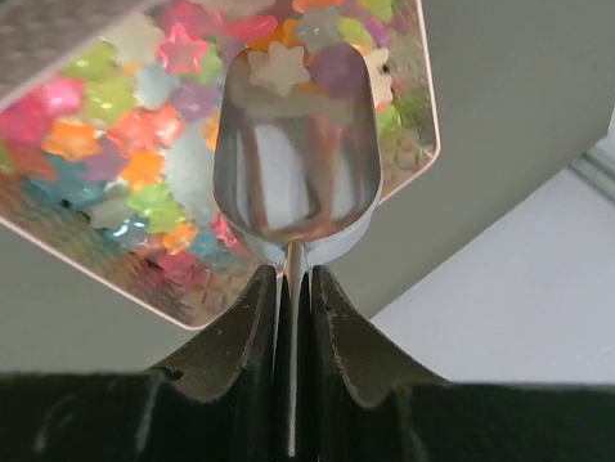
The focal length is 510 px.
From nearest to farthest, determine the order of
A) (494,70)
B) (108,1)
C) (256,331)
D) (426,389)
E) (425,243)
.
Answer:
(426,389) → (256,331) → (108,1) → (494,70) → (425,243)

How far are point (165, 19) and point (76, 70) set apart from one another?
0.04 metres

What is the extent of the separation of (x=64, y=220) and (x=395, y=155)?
18.2cm

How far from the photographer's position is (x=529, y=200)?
0.59 metres

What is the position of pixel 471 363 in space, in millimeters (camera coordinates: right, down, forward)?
(173, 139, 538)

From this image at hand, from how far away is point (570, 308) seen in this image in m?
0.53

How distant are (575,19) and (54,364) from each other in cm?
42.2

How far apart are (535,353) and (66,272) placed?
1.497 feet

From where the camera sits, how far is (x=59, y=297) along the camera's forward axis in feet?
0.91

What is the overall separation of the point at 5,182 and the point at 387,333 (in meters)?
0.46

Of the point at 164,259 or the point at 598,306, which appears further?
the point at 598,306

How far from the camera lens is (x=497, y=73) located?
1.132ft

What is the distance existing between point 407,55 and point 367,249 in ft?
0.71

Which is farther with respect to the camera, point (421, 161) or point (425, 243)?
point (425, 243)

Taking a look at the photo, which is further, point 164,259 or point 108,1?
point 164,259

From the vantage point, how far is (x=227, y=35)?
20.6cm

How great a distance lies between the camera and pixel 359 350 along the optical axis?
0.280 ft

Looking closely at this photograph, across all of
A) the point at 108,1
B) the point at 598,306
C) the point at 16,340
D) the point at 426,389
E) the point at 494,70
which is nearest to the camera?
the point at 426,389

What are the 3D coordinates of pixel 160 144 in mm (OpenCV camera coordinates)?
(-68, -40, 231)

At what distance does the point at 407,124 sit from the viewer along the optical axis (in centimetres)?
29.6

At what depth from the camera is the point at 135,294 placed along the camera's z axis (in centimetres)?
24.2

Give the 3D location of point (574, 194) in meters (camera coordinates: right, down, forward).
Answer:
(0.310, -0.042, 0.579)

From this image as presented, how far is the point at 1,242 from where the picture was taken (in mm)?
232
